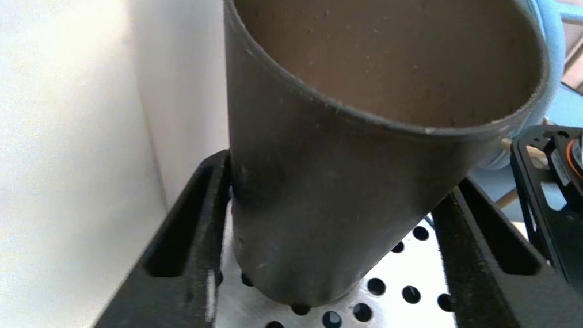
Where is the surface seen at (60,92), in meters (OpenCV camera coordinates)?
(-0.048, -0.015, 0.078)

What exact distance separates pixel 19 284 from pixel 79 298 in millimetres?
25

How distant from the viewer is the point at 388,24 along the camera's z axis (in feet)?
0.492

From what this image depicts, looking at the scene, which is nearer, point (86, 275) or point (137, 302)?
point (137, 302)

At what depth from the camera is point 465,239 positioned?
0.115m

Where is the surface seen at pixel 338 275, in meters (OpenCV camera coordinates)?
(0.019, 0.044, 0.146)

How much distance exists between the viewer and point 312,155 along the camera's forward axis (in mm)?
95

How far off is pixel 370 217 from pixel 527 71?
6.2 cm

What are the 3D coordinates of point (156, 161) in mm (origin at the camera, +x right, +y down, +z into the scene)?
(-41, -1, 114)

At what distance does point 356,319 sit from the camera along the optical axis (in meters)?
0.159

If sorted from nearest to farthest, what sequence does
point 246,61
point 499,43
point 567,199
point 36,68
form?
1. point 36,68
2. point 246,61
3. point 499,43
4. point 567,199

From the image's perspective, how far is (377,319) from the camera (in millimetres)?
156

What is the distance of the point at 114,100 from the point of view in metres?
0.089

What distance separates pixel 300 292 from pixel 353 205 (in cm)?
6.4

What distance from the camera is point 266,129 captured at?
3.92 inches

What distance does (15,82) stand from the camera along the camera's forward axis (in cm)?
7.1

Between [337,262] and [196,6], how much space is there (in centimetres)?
9.6

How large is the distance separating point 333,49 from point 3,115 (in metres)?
0.121

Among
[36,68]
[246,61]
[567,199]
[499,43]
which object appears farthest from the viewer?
[567,199]

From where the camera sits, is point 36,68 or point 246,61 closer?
point 36,68

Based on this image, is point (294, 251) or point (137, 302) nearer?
point (137, 302)

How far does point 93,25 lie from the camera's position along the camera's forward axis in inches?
2.98

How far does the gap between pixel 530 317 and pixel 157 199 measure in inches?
4.43
